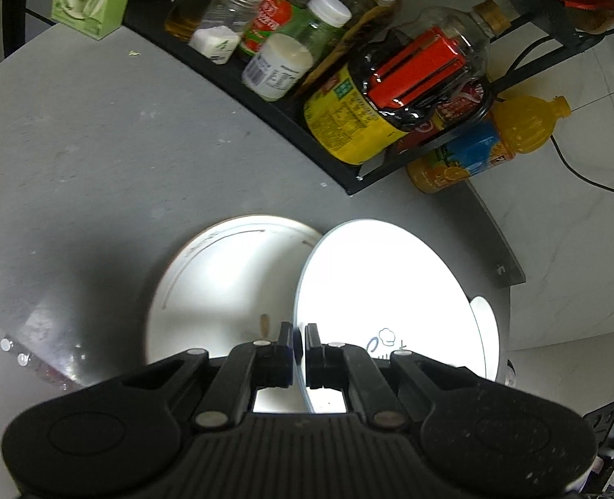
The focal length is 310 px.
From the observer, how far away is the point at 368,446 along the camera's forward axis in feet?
0.161

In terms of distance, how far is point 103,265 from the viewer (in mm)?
179

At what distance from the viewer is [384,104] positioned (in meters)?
0.244

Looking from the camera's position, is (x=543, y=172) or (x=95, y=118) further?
(x=543, y=172)

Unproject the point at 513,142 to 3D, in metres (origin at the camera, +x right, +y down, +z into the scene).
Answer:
(0.281, -0.147, 0.321)

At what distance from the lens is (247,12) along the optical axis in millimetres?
212

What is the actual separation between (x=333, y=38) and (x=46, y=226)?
0.964 feet

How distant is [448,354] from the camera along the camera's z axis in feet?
0.717

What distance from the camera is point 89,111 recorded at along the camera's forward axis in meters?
0.189

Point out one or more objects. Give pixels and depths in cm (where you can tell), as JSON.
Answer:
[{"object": "white plate", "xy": [386, 304]}, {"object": "grey bench", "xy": [100, 149], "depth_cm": 19.2}]

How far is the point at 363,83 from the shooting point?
0.243 meters

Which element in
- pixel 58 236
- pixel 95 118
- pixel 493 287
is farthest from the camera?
pixel 493 287

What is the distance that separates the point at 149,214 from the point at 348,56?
255mm

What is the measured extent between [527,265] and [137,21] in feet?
2.895

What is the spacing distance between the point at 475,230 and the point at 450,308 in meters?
0.428

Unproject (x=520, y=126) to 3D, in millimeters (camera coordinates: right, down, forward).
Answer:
(284, -165, 303)

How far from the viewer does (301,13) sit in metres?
0.218
